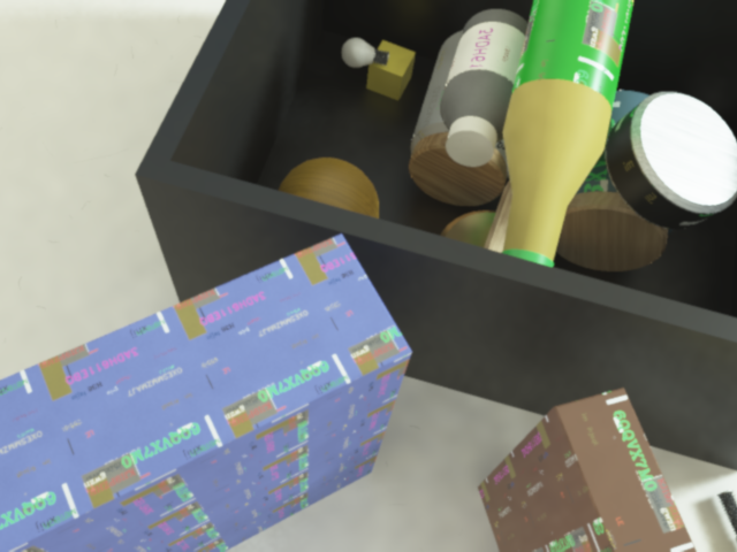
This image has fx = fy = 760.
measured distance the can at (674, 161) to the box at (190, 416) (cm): 33.2
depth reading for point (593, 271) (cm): 57.3
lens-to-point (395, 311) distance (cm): 44.2
